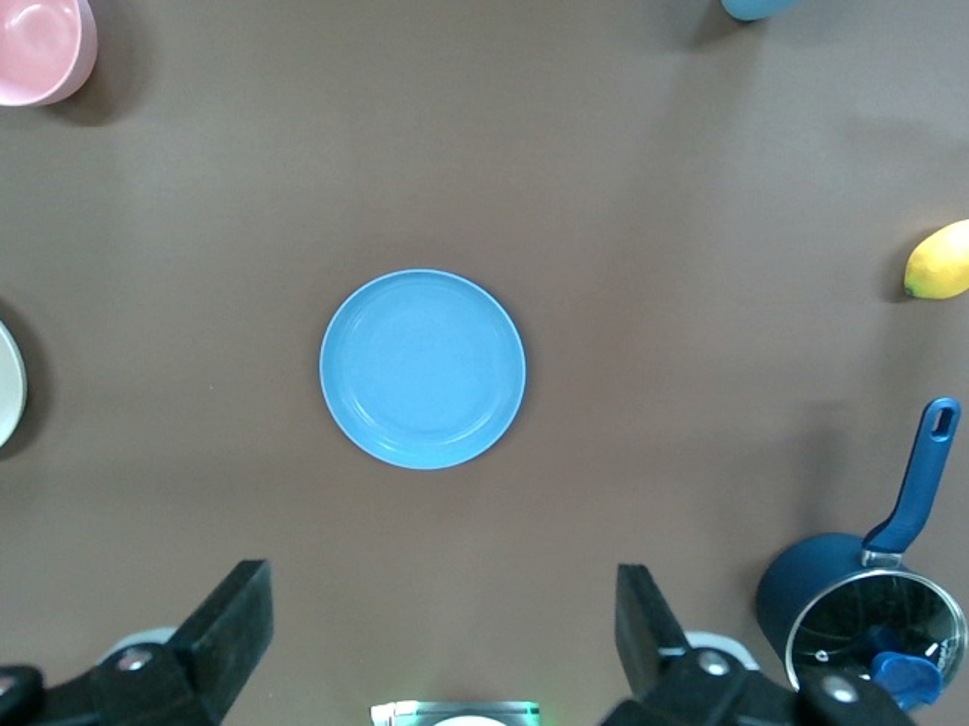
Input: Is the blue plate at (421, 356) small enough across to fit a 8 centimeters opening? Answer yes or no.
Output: No
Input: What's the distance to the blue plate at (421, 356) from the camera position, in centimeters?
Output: The blue plate at (421, 356) sits about 58 centimeters away.
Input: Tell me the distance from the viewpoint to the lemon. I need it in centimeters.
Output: 53 centimeters from the camera.
